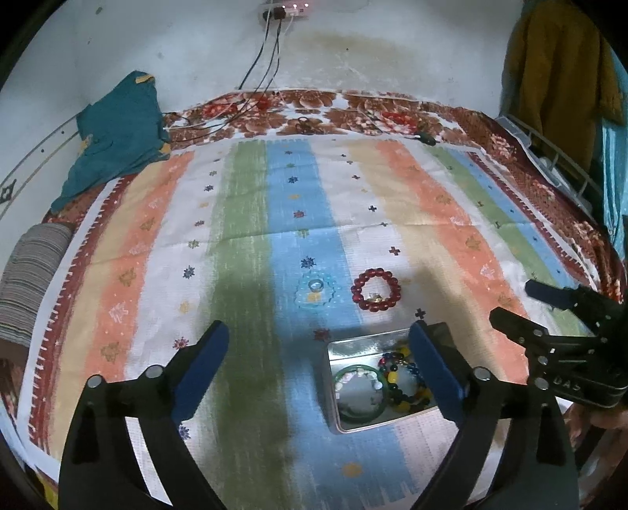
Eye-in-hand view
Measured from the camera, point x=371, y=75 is 77.6 cm away.
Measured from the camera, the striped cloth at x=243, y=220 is 41.9 cm away.
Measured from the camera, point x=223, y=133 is 66.3 cm away.
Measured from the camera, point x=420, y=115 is 79.7 cm away.
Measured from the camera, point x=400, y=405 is 23.2 cm away.
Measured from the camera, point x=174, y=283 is 32.0 cm away.
